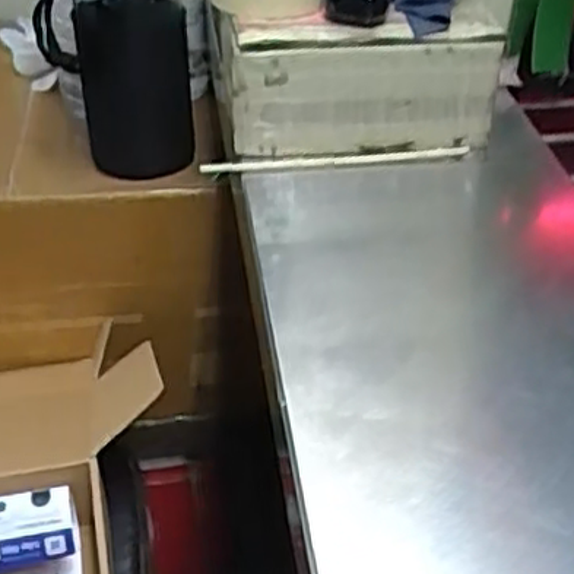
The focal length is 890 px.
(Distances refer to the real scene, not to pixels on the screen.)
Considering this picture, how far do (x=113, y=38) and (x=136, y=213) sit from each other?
14.7 centimetres

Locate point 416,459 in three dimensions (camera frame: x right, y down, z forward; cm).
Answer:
(6.3, 8.4, 42.8)

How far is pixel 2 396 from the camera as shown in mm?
839

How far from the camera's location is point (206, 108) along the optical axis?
0.97m

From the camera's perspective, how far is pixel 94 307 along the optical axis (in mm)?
850

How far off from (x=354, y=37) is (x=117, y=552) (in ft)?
1.29

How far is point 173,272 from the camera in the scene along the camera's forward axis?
0.83 metres

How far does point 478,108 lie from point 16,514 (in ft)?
1.41

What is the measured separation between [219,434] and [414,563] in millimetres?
656

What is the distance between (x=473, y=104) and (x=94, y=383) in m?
0.42

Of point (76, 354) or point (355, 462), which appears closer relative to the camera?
point (355, 462)

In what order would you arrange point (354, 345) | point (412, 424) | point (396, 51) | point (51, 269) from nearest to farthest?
point (412, 424) < point (354, 345) < point (396, 51) < point (51, 269)

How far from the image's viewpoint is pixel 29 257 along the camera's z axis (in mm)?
802

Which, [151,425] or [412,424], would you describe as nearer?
[412,424]

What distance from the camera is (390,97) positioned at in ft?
2.10

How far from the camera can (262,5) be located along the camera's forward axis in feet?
2.04

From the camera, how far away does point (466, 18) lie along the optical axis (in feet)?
2.13

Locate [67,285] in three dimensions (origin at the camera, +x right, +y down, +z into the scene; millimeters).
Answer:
(-201, -1, 827)

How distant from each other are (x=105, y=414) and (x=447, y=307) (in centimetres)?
41.0

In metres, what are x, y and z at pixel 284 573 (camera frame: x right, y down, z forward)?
(-0.004, 0.388, 1.198)

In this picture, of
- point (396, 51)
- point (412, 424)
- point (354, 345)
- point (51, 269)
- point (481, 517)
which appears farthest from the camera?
point (51, 269)

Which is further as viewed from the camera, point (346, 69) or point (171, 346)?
point (171, 346)

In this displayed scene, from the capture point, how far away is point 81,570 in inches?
24.61
